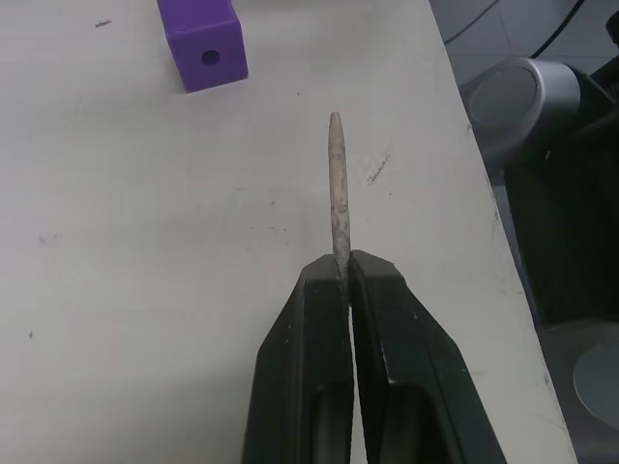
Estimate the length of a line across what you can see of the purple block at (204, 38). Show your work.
True span ≈ 2.8 cm
Edge pixels: (171, 47), (241, 29)
Span in the image = sqrt((241 - 171)^2 + (47 - 29)^2) = 72 px
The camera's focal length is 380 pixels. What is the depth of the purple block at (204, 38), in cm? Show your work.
Distance from the camera = focal length * true span / span in the image = 380 * 2.8 / 72 = 14.8 cm
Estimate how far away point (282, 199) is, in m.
0.144
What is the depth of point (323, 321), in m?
0.067
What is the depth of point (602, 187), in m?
0.271
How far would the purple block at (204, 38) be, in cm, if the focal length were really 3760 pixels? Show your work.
Distance from the camera = focal length * true span / span in the image = 3760 * 2.8 / 72 = 146.2 cm
